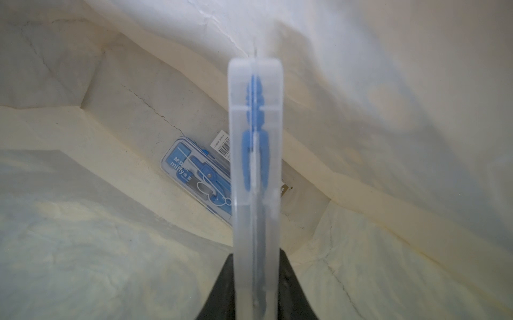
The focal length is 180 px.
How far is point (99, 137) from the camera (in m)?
0.211
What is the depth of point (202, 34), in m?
0.137
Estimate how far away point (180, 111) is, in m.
0.229
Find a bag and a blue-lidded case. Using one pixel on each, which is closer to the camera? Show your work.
Bag: pixel (83, 249), depth ~ 9.6 cm
Blue-lidded case: pixel (194, 172), depth ~ 22.7 cm
Compare the depths: 9.6 < 22.7
Answer: bag
